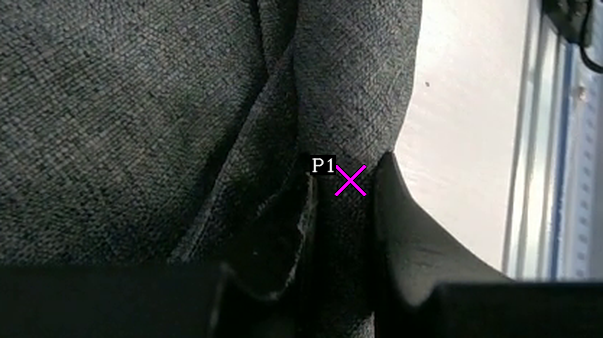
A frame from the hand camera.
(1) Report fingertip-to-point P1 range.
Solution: 1.3 cm
